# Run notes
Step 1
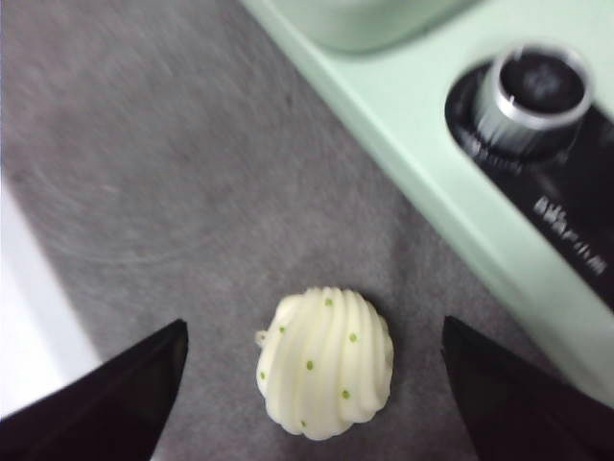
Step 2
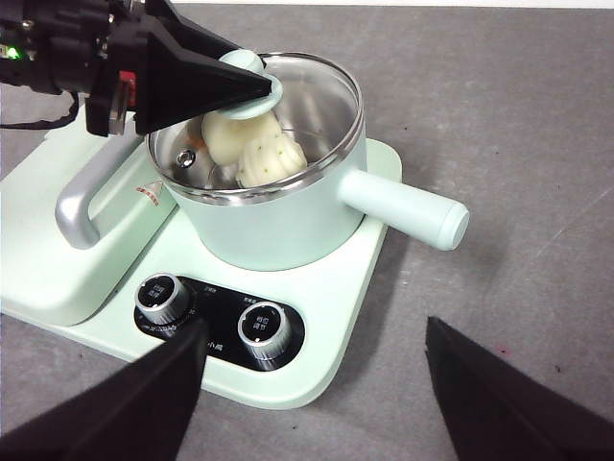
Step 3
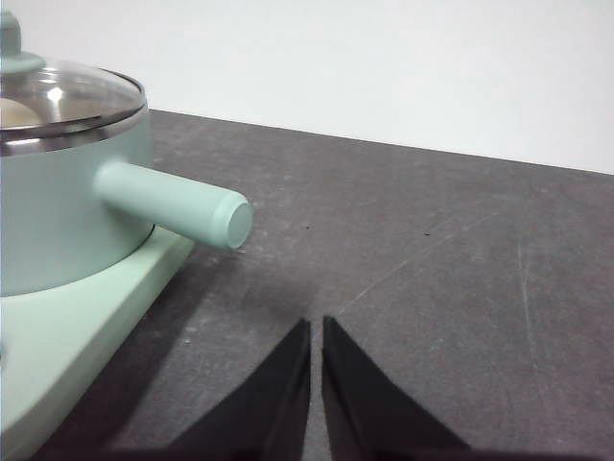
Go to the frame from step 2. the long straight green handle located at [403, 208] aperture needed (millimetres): 30
